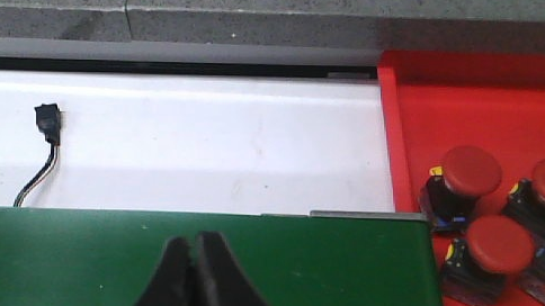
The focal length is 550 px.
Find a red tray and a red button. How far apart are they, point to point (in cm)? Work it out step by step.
Red tray: at (491, 101), depth ≈ 48.9 cm
Red button: at (501, 246), depth ≈ 33.9 cm
Offset across the image ≈ 12.1 cm
Depth offset = 48.9 − 33.9 = 15.0 cm
Total distance = √(offset across the image² + depth offset²) = √(12.1² + 15.0²) = 19.3 cm
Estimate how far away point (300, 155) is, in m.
0.476
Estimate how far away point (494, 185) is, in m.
0.364
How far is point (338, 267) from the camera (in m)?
0.350
